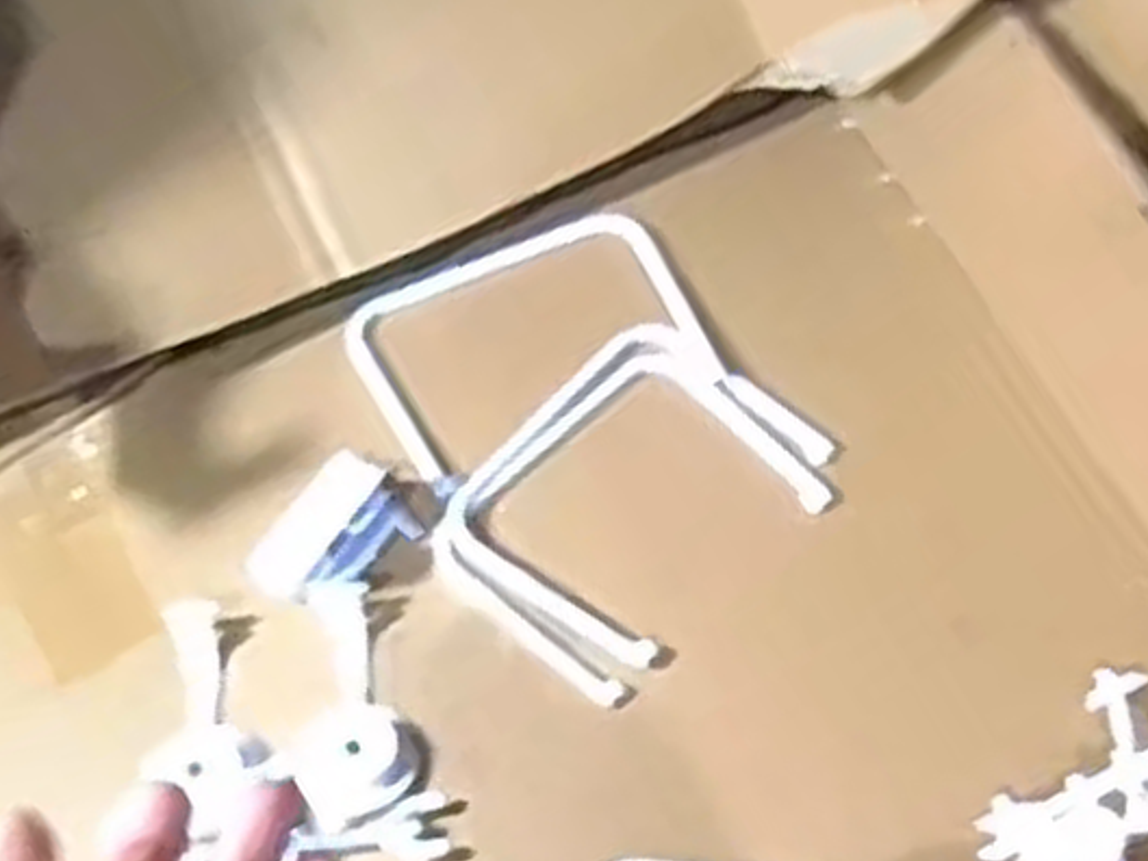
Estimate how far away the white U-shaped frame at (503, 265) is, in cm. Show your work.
Opposite edges: (377, 412), (656, 237)
Real span ≈ 13.8 cm
Span in pixels = √((656 - 377)² + (412 - 237)²) = 329 px
Focal length ≈ 1630 px
Depth = focal length · real span / span in pixels = 1630 · 13.8 / 329 = 68.4 cm
